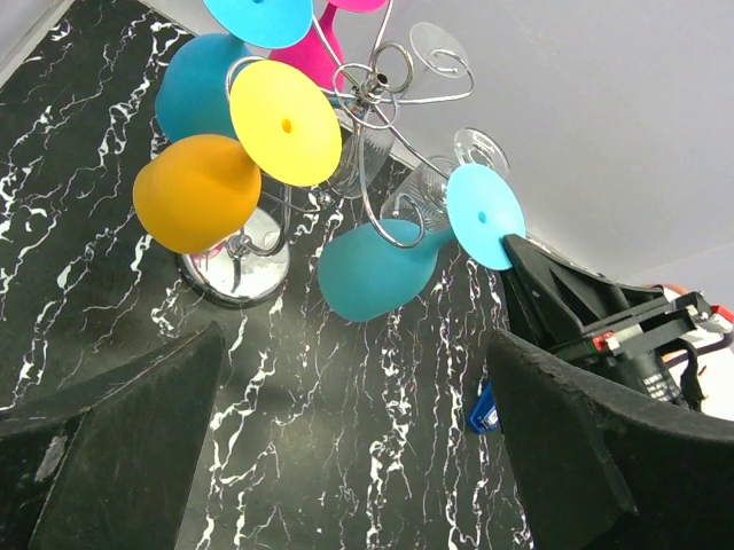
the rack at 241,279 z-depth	21.9 in.
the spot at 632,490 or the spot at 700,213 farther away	The spot at 700,213.
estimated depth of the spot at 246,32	10.5 in.
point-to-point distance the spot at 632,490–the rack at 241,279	20.6 in.
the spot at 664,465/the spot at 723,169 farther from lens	The spot at 723,169.
